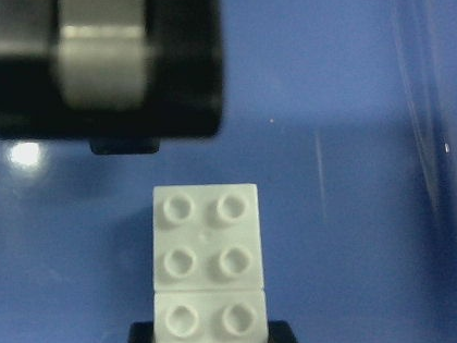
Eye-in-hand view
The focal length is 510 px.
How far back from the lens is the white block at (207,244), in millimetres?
148 mm
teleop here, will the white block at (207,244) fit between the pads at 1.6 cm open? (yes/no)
no
